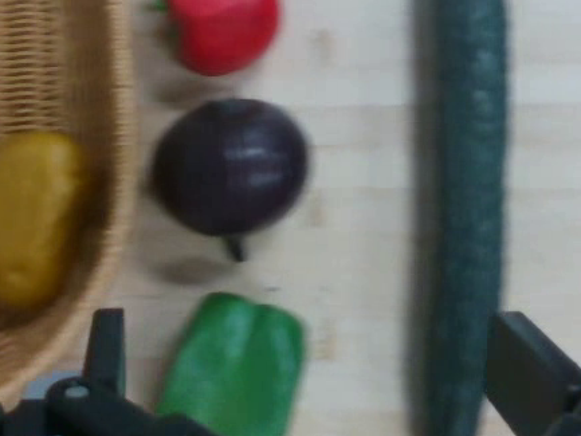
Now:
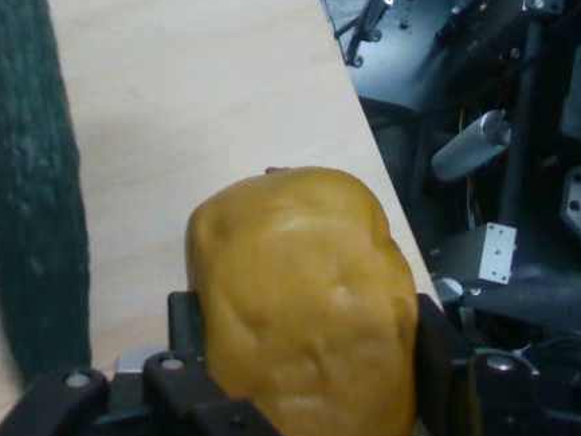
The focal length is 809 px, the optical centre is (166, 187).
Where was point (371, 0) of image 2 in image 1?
out of view
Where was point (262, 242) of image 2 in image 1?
out of view
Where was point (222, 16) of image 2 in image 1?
out of view
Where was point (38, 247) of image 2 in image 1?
[467, 346]
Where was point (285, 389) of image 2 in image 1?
out of view
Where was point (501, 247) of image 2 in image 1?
out of view
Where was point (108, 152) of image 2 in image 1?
[513, 290]
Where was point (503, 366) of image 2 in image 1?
on the gripper
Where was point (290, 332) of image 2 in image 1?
out of view
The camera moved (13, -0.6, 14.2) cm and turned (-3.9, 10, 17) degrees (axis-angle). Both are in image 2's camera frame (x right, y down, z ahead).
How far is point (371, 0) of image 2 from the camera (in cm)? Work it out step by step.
In image 1: out of view, so can't triangulate
Estimated depth ≈ 77.0 cm
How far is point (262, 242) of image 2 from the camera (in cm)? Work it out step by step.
In image 1: out of view, so can't triangulate
Estimated depth ≈ 16.6 cm
